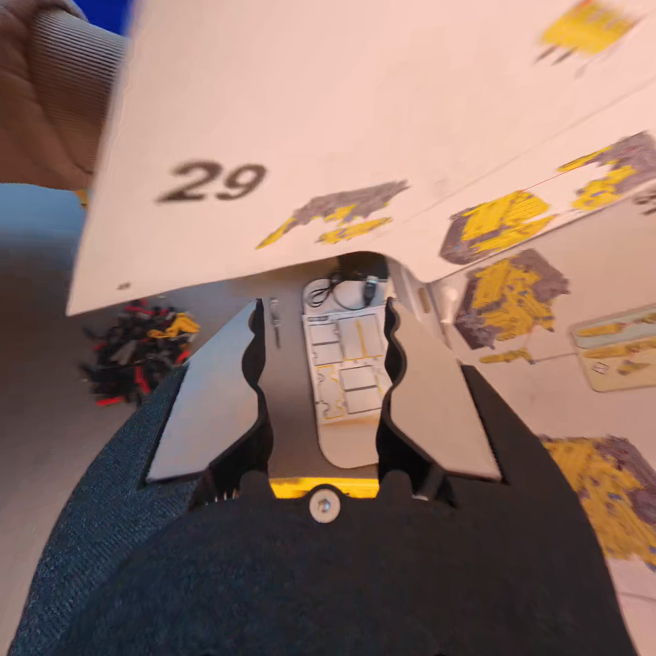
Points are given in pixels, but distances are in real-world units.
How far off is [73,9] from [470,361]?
288 mm

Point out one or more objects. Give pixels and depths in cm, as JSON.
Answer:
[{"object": "loose page", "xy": [284, 124], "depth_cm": 5.3}, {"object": "worktop", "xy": [42, 408], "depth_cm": 23.1}]

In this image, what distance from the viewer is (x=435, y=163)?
0.281ft

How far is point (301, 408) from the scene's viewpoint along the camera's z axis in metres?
0.29

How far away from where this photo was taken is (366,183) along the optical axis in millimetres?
81

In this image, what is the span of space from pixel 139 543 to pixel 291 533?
2.8 centimetres

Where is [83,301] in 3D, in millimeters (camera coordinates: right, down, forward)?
(-71, -8, 80)

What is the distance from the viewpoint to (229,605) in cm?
4.0

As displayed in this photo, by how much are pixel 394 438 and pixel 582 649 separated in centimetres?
4.0

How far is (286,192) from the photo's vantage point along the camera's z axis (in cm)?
7.1

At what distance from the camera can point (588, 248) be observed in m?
0.12

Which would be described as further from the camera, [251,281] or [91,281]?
[251,281]

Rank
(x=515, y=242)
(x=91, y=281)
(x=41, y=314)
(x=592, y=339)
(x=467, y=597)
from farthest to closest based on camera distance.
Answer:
(x=41, y=314) > (x=515, y=242) > (x=592, y=339) > (x=91, y=281) > (x=467, y=597)

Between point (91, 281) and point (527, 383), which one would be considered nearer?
point (91, 281)

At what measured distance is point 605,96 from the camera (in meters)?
0.07

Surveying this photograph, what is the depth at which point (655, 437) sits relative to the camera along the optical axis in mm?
102

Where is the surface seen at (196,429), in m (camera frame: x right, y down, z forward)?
(-0.033, 0.026, 0.070)

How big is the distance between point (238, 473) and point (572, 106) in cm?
13.4
